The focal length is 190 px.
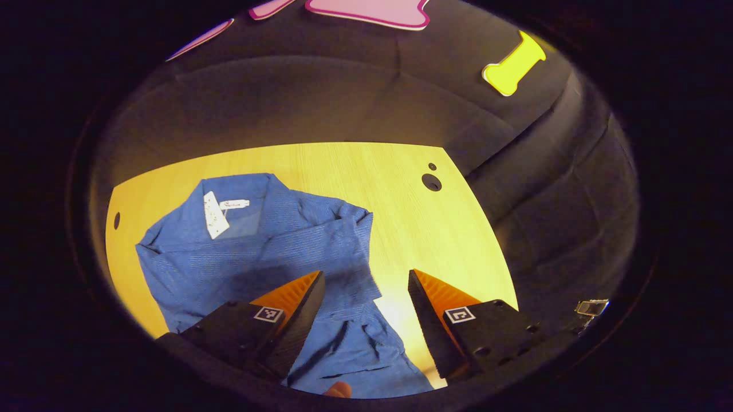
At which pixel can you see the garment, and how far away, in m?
(258, 252), 0.216 m

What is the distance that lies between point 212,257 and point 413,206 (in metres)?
0.37

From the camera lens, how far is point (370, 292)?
235 millimetres

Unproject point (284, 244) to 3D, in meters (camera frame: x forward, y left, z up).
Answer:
(0.233, 0.114, -0.052)

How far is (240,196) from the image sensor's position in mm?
243

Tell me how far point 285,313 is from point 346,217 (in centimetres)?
20.8

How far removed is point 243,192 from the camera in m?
0.25

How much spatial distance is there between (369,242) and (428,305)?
19.7cm

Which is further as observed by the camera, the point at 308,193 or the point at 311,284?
the point at 308,193

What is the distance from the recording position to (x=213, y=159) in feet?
0.79

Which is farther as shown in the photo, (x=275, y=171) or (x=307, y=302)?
(x=275, y=171)

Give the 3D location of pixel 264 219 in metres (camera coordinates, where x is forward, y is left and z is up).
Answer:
(0.245, 0.152, -0.014)

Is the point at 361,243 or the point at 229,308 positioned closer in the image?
the point at 229,308

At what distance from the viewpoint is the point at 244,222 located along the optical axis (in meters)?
0.23

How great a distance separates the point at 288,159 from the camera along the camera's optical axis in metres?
0.30

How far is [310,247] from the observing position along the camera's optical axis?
0.795ft

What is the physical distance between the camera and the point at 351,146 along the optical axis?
1.232ft

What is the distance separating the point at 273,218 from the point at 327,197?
3.78 inches

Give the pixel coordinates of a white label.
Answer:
(215, 215)
